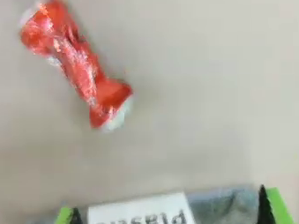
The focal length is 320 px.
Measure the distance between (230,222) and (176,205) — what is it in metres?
0.062

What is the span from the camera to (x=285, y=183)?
14.98 inches

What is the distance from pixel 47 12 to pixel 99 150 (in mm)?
150

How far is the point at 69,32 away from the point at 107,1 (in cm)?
6.4

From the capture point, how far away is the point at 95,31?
305mm

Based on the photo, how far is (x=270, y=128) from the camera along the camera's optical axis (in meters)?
0.359

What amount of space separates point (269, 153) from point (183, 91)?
134 mm

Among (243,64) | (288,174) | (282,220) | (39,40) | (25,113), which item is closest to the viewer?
(282,220)

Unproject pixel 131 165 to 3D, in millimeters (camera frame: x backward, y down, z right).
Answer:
(-339, 57, -19)

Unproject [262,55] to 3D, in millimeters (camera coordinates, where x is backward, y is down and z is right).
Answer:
(-339, -64, 126)

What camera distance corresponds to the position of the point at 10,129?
0.309 metres

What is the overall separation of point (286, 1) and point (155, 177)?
24.9 centimetres

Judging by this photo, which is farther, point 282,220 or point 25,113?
point 25,113

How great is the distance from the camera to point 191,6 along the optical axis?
31.5 cm

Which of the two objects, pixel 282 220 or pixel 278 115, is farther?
pixel 278 115

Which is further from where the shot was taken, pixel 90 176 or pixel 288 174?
pixel 288 174

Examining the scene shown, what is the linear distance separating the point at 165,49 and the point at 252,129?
136 mm

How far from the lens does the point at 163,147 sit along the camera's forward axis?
0.341 m

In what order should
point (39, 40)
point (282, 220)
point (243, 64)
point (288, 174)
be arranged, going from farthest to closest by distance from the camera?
point (288, 174) > point (243, 64) > point (39, 40) > point (282, 220)

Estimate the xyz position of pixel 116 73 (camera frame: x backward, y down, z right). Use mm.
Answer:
(-317, -38, -32)

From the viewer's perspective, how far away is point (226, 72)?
1.102 ft

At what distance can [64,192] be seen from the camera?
0.332 m

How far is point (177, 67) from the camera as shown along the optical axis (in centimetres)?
32.6
